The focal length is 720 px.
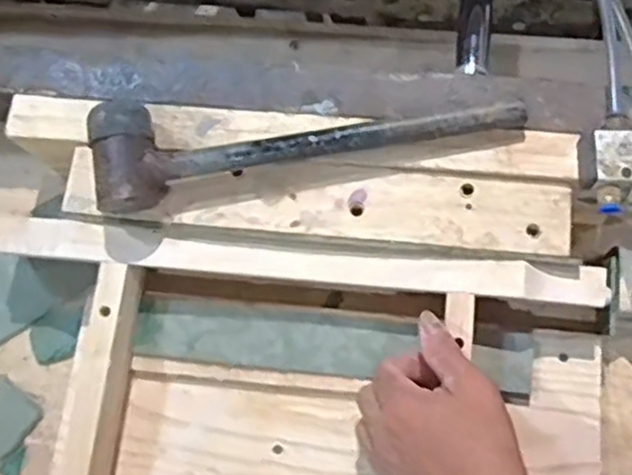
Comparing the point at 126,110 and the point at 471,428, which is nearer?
the point at 471,428

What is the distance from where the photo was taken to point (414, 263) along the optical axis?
54.4 centimetres

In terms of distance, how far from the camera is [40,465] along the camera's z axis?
617 millimetres

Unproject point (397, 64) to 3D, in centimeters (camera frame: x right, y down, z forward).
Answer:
(7.8, -16.4, 66.2)

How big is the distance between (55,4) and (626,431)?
2.145 ft

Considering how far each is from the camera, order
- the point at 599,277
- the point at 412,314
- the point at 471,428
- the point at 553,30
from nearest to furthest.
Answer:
the point at 471,428, the point at 599,277, the point at 412,314, the point at 553,30

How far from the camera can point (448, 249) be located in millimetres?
540

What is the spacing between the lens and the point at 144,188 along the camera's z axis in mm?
544

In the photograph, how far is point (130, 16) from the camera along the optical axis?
70.5 centimetres

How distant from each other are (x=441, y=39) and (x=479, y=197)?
19.1cm

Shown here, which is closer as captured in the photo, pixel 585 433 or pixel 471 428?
pixel 471 428

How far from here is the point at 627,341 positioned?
0.579 meters

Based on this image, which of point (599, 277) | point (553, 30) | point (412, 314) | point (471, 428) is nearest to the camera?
point (471, 428)

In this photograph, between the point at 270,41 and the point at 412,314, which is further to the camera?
the point at 270,41

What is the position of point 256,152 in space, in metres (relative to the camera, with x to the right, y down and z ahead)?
(-0.044, -0.065, 0.546)

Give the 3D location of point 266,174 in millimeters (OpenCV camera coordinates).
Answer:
(-39, -51, 576)

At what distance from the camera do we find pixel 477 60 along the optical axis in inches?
23.27

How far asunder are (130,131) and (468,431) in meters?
0.322

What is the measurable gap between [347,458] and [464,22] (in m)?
0.396

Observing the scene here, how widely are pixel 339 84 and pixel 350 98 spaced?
1.6cm

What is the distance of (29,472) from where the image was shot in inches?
24.34

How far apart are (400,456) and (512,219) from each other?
194 mm

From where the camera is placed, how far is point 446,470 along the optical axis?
18.07 inches
